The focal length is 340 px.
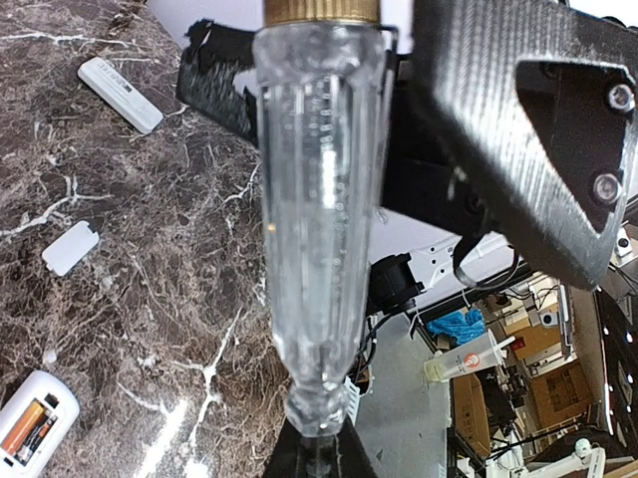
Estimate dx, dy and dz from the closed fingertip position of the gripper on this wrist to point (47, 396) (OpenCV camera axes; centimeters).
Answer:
(-18.1, 5.2, 7.4)

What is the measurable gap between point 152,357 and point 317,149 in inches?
11.42

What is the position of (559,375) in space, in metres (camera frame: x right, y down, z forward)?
(3.757, 2.050, 3.928)

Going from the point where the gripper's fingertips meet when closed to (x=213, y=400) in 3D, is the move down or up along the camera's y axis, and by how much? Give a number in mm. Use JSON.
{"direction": "down", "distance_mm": 103}

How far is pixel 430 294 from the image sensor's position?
79.2cm

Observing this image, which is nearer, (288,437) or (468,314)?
(288,437)

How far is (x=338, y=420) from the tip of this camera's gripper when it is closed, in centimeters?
2.9

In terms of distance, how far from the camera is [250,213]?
1.646 feet

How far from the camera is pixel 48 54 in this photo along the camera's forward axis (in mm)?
293

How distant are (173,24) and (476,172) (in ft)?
2.62

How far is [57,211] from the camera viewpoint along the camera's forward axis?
9.91 inches

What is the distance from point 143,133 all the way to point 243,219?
0.607ft

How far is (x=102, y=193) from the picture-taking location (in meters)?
0.30

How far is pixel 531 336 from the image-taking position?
4.21 m

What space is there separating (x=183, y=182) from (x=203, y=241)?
0.08 m

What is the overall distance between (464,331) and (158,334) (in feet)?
9.57

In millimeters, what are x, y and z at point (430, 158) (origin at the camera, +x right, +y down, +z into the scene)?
(44, -30, 118)

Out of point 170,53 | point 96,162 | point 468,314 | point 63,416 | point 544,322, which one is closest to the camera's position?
point 63,416

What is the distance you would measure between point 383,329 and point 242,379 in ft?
1.30

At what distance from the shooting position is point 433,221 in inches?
4.38

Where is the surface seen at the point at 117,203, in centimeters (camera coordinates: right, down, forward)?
(-20.0, -3.8, 31.5)

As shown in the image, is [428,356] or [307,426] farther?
[428,356]

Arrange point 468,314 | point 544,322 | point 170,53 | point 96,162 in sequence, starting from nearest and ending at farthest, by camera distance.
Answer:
point 96,162 < point 170,53 < point 544,322 < point 468,314

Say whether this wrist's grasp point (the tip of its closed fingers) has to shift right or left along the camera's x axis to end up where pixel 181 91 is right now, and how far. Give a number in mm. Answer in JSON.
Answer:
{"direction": "left", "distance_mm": 35}

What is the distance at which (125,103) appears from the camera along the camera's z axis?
0.36 metres

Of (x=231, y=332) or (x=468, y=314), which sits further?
(x=468, y=314)

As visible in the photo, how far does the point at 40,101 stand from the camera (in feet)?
0.88
